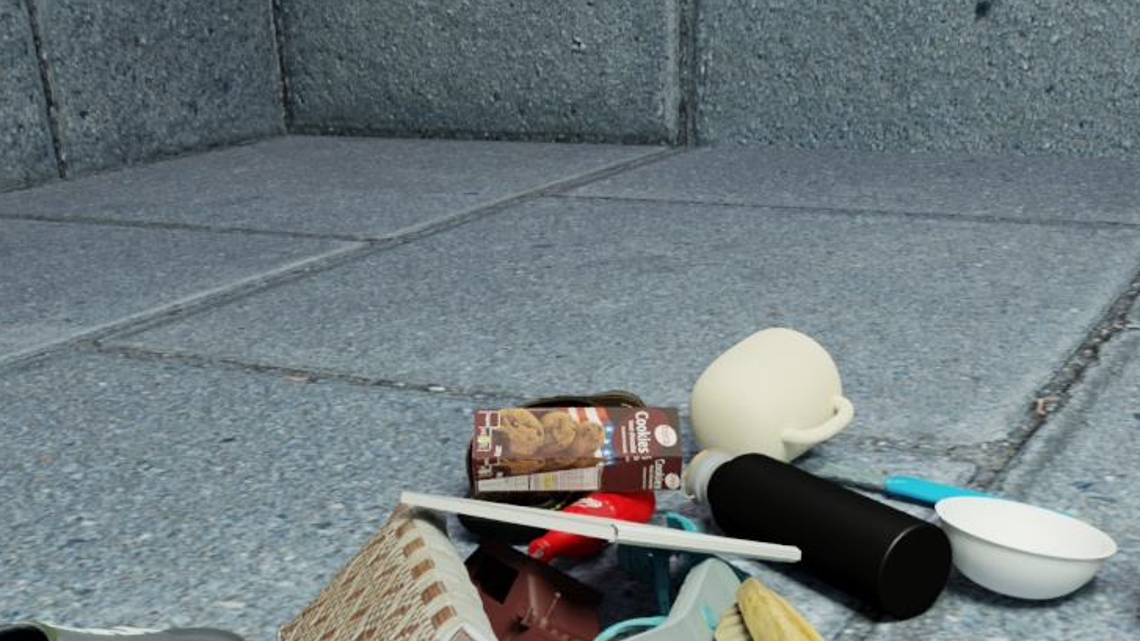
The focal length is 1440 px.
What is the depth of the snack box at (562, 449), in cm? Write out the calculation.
Edges: (469, 450), (681, 448)
Real size parallel to the image plane ≈ 14.6 cm
Size in the image = √((681 - 469)² + (450 - 448)²) = 212 px
Depth = focal length × real size / size in the image = 1440 × 14.6 / 212 = 99.2 cm
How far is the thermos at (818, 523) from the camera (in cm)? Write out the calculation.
Edges: (686, 474), (946, 585)
Real size parallel to the image plane ≈ 18.6 cm
Size in the image = √((946 - 686)² + (585 - 474)²) = 283 px
Depth = focal length × real size / size in the image = 1440 × 18.6 / 283 = 94.6 cm
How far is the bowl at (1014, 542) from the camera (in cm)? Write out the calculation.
Edges: (934, 507), (1115, 552)
Real size parallel to the image plane ≈ 11.6 cm
Size in the image = √((1115 - 934)² + (552 - 507)²) = 187 px
Depth = focal length × real size / size in the image = 1440 × 11.6 / 187 = 89.3 cm
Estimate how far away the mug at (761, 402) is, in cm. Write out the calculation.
Edges: (689, 407), (853, 407)
Real size parallel to the image plane ≈ 12.6 cm
Size in the image = 853 - 689 = 164 px
Depth = focal length × real size / size in the image = 1440 × 12.6 / 164 = 110.6 cm
